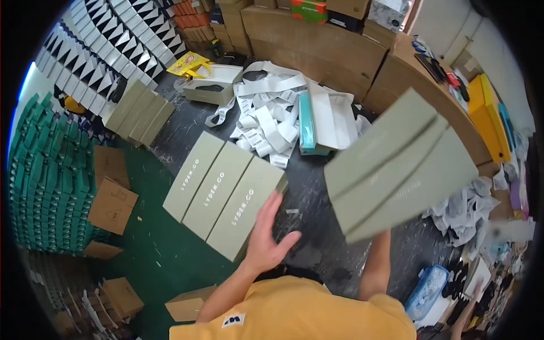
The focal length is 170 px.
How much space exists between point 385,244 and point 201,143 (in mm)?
663

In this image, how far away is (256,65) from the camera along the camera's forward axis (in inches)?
35.79

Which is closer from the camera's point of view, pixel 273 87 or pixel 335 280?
pixel 335 280

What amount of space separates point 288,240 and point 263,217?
0.071m

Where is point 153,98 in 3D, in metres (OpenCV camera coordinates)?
(-0.711, -0.463, 0.761)

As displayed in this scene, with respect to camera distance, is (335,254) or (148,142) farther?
(148,142)

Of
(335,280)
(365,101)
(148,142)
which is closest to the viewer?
(335,280)

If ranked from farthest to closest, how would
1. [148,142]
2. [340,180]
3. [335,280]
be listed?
1. [148,142]
2. [335,280]
3. [340,180]

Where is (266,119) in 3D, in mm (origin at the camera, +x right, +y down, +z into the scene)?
(-38, -273, 785)

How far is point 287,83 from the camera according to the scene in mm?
808

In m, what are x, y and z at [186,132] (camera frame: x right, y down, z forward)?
(-0.520, -0.266, 0.912)

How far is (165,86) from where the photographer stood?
1126mm

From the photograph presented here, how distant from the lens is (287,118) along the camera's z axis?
82.0cm

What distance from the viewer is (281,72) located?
862 millimetres

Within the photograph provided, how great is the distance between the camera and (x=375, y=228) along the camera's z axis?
0.960ft

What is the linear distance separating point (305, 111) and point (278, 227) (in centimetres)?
54.1

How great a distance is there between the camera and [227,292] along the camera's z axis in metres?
0.312

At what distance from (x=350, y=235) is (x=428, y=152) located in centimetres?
22.8

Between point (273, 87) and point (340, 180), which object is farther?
point (273, 87)

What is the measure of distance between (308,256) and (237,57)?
128.8 cm

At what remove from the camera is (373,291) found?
35.7 centimetres

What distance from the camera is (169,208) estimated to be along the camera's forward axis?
0.511 meters

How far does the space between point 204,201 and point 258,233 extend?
0.245 metres
